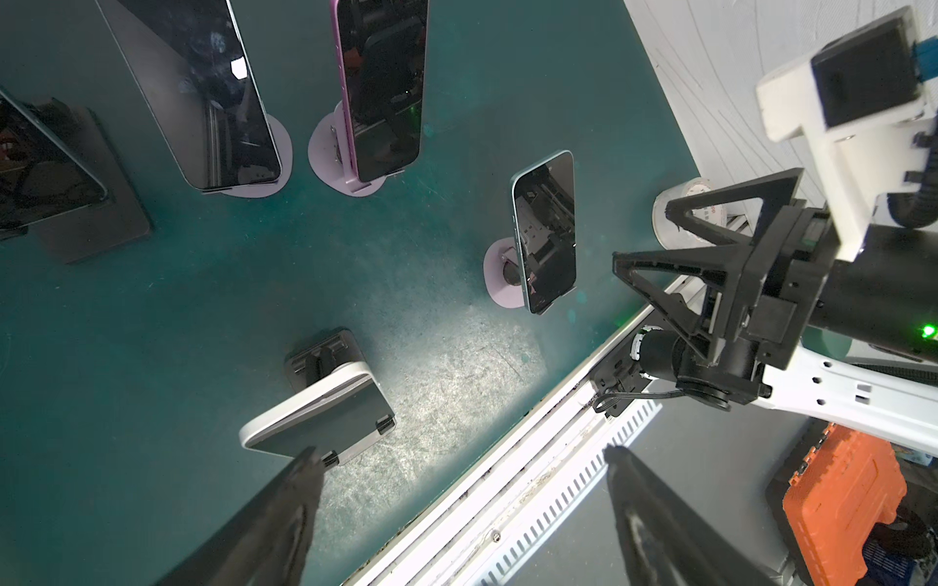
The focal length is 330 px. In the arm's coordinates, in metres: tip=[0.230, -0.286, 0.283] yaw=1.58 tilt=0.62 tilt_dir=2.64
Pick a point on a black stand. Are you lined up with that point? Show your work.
Black stand: at (325, 349)
Going straight down, the gripper lands at: (373, 350)
Offset right in the picture ≈ -0.047 m
Offset up in the picture ≈ 0.003 m
Picture right, in the arm's axes = (cos(yaw), sin(yaw)) = (cos(1.58), sin(1.58)) = (-0.009, 1.000)
Picture up, in the arm's axes = (-sin(yaw), cos(yaw)) = (-1.000, -0.009)
Move = offset right × picture right + offset up × picture up = -0.047 × (-0.009, 1.000) + 0.003 × (-1.000, -0.009) = (-0.003, -0.047) m
Goal = tip + move = (0.230, -0.286) + (-0.003, -0.047) = (0.227, -0.333) m
Length of the move = √((-0.003)² + (-0.047)²) = 0.047 m
Lined up (within 0.02 m)? 0.047 ≥ 0.02, so no
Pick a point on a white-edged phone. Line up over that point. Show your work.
White-edged phone: at (320, 410)
Going straight down, the gripper lands at: (373, 350)
Offset right in the picture ≈ -0.043 m
Offset up in the picture ≈ -0.012 m
Picture right, in the arm's axes = (cos(yaw), sin(yaw)) = (cos(1.58), sin(1.58)) = (-0.009, 1.000)
Picture up, in the arm's axes = (-sin(yaw), cos(yaw)) = (-1.000, -0.009)
Move = offset right × picture right + offset up × picture up = -0.043 × (-0.009, 1.000) + (-0.012) × (-1.000, -0.009) = (0.012, -0.043) m
Goal = tip + move = (0.230, -0.286) + (0.012, -0.043) = (0.242, -0.329) m
Length of the move = √(0.012² + (-0.043)²) = 0.045 m
Lined up already (within 0.02 m)? 0.045 ≥ 0.02, so no
